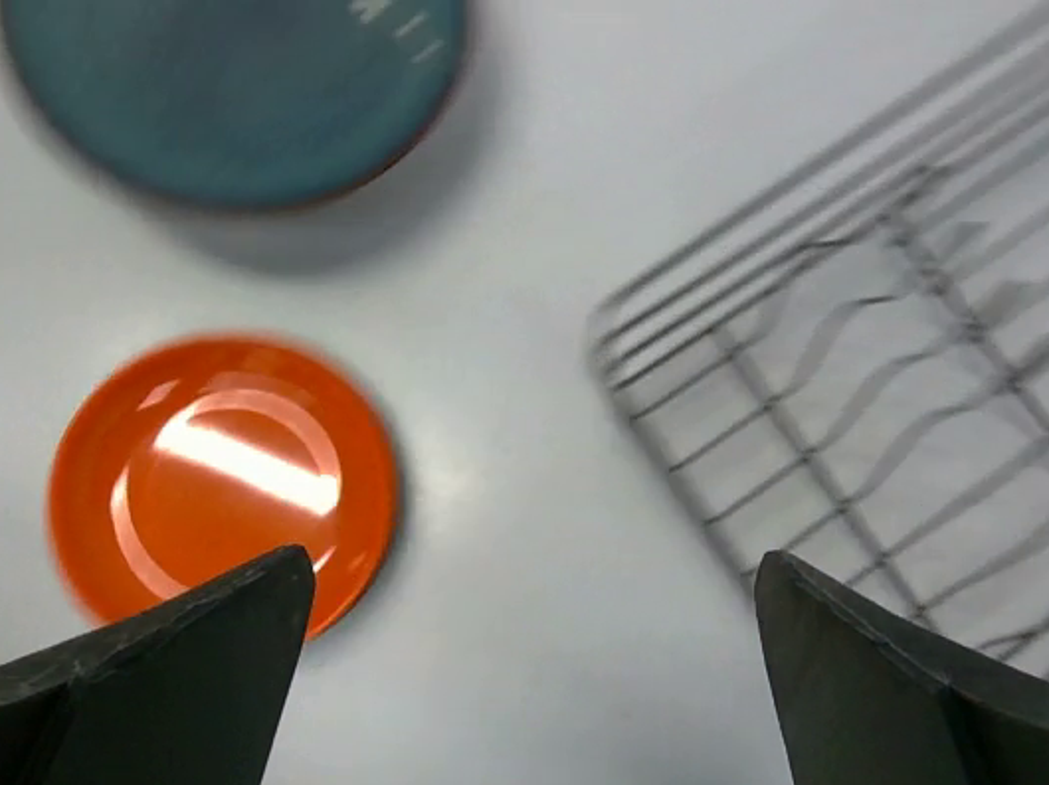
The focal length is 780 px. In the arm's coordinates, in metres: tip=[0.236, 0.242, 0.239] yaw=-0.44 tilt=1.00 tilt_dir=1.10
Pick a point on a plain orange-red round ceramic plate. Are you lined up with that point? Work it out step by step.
Plain orange-red round ceramic plate: at (222, 449)
Spot straight below the gripper: (533, 570)
Error right in the image: about -0.149 m
Error up in the image: about 0.057 m
Image right, in the arm's axes = (cos(yaw), sin(yaw)) = (cos(-0.44), sin(-0.44)) = (0.905, -0.426)
Image up, in the arm's axes = (-sin(yaw), cos(yaw)) = (0.426, 0.905)
Move = error right * image right + error up * image up = -0.149 * (0.905, -0.426) + 0.057 * (0.426, 0.905) = (-0.111, 0.115) m
New position = tip + move = (0.236, 0.242) + (-0.111, 0.115) = (0.125, 0.357) m
Distance to move = sqrt((-0.111)^2 + 0.115^2) = 0.160 m
Lined up (within 0.02 m)? 0.160 >= 0.02, so no
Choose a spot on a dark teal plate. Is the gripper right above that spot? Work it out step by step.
Dark teal plate: at (222, 103)
Spot straight below the gripper: (533, 570)
Error right in the image: about -0.149 m
Error up in the image: about 0.218 m
Image right, in the arm's axes = (cos(yaw), sin(yaw)) = (cos(-0.44), sin(-0.44)) = (0.905, -0.426)
Image up, in the arm's axes = (-sin(yaw), cos(yaw)) = (0.426, 0.905)
Move = error right * image right + error up * image up = -0.149 * (0.905, -0.426) + 0.218 * (0.426, 0.905) = (-0.042, 0.261) m
New position = tip + move = (0.236, 0.242) + (-0.042, 0.261) = (0.194, 0.503) m
Distance to move = sqrt((-0.042)^2 + 0.261^2) = 0.264 m
Lined up (within 0.02 m)? 0.264 >= 0.02, so no
